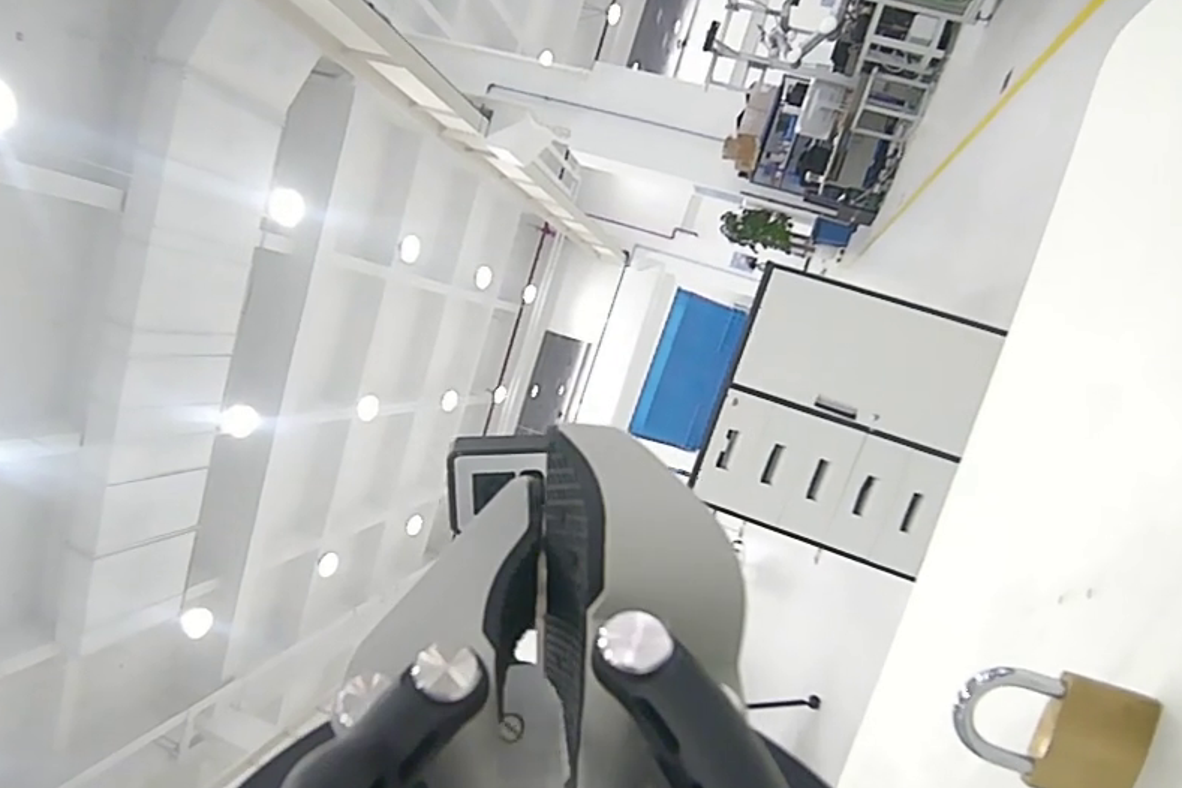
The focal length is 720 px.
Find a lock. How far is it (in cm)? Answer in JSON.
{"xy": [1067, 734], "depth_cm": 24.3}
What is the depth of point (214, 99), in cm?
327.9
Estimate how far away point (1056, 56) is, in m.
2.875
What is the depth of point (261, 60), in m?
3.429
